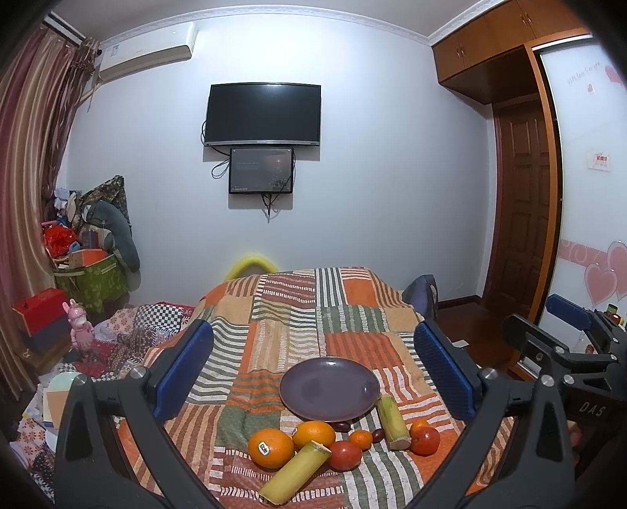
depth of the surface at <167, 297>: 1.49 metres.
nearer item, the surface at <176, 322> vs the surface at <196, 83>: The surface at <176, 322>.
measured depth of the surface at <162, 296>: 1.48 metres.
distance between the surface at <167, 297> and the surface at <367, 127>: 1.86 metres.
